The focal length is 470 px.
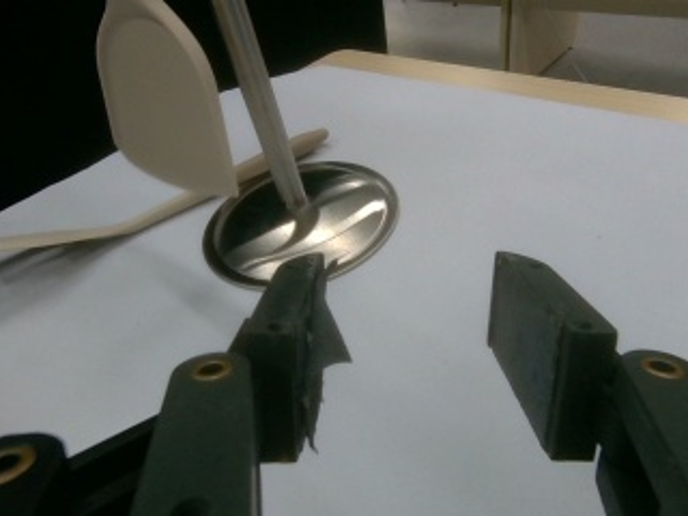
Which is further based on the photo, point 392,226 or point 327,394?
point 392,226

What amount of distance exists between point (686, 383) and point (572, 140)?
13.40 inches

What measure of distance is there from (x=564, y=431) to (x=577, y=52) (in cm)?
218.6

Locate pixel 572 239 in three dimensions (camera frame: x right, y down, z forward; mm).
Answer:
(142, -11, 282)

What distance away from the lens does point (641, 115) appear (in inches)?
15.52

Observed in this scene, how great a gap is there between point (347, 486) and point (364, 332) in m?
0.083

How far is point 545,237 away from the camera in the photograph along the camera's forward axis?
0.944 feet

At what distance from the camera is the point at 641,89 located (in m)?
1.571

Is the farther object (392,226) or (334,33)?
(334,33)

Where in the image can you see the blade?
(164, 91)

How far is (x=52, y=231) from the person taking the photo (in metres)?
0.394

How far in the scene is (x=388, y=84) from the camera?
19.12 inches

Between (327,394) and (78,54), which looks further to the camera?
(78,54)

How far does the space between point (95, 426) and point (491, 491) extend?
20.1 centimetres

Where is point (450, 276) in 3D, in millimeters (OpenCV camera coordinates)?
(64, 11, 279)

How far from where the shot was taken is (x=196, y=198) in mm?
384

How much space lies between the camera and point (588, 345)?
0.069 meters

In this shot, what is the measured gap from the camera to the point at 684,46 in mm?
1732
